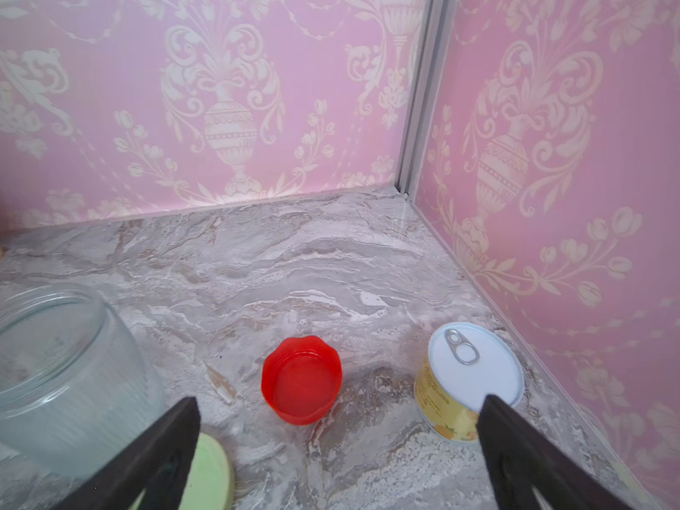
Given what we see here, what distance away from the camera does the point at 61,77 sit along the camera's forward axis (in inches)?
14.37

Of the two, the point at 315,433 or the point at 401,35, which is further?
the point at 401,35

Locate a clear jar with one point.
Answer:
(46,376)

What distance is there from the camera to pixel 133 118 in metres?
0.41

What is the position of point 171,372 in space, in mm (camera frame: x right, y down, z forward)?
(-171, 111, 288)

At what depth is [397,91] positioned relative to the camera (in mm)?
498

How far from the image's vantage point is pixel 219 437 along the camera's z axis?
24.9cm

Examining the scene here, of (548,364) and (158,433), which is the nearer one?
(158,433)

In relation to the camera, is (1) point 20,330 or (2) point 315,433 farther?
(2) point 315,433

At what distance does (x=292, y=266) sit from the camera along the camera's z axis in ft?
1.32

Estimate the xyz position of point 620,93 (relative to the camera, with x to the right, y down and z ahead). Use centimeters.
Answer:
(24.2, -13.0, 24.9)

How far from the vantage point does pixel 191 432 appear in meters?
0.10

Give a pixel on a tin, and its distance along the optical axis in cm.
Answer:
(477,365), 23.9 cm

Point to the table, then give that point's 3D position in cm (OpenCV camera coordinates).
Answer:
(280, 265), at (-8.4, 1.4, 40.3)

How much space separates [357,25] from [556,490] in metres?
0.51

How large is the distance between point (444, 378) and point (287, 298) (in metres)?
0.20

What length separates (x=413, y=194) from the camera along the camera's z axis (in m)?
0.59

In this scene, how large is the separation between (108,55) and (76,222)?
0.890ft

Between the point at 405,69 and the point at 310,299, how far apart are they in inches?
15.40

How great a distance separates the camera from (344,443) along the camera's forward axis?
249mm
